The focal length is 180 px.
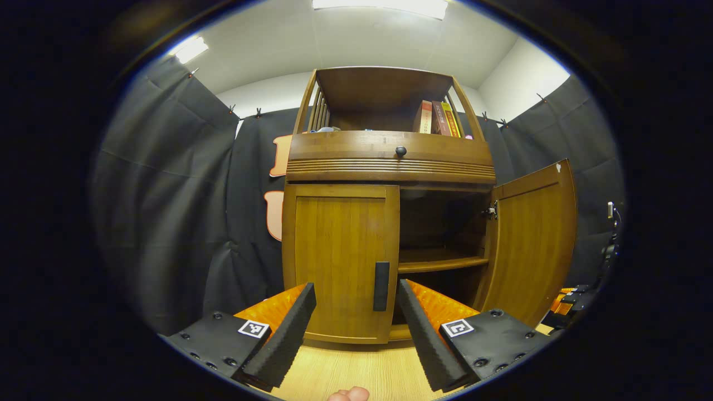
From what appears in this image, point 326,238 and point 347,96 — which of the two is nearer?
point 326,238

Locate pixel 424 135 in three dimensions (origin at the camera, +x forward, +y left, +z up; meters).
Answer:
(0.428, -0.187, 0.208)

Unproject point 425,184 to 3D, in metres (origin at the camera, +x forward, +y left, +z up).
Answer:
(0.411, -0.171, 0.051)

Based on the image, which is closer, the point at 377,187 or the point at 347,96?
the point at 377,187

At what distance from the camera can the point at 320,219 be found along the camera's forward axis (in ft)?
1.33

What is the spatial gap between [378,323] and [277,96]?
2206mm

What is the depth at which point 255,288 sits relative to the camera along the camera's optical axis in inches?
33.95

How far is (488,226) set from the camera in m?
0.40

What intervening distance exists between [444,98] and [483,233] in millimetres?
738

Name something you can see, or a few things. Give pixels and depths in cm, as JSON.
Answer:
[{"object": "cabinet", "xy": [390, 161], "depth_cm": 41.5}]

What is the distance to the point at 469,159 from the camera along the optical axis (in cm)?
40.9

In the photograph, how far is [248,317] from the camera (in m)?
0.07

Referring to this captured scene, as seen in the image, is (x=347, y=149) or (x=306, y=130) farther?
(x=306, y=130)

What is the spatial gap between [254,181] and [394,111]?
37.41 inches

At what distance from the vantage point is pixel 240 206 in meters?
0.92

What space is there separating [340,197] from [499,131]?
152.3cm

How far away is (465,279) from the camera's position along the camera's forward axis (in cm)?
46.9

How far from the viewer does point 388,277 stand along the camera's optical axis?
356 millimetres
